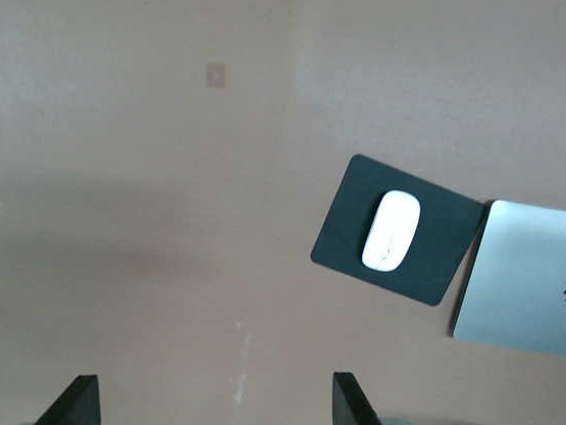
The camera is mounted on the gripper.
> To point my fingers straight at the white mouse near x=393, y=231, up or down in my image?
Up
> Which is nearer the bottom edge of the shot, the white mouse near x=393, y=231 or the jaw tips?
The jaw tips
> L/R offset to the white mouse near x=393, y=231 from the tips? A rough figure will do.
Right 0.21 m
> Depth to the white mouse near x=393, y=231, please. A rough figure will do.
0.53 m
